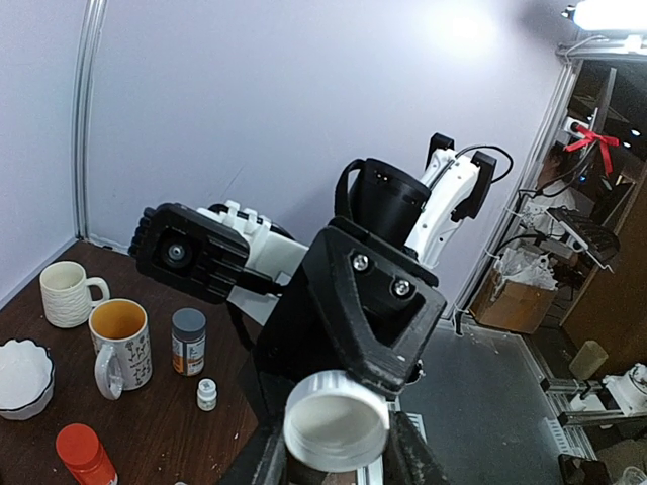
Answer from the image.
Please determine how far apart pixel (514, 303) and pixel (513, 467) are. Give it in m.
0.471

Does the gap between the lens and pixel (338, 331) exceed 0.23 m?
No

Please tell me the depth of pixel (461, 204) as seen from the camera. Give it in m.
0.454

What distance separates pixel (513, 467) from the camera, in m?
0.478

